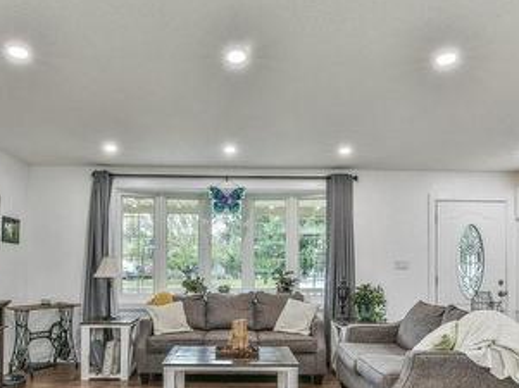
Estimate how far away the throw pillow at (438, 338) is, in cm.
305.9
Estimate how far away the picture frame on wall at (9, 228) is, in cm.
510.5
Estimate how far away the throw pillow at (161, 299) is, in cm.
503.5
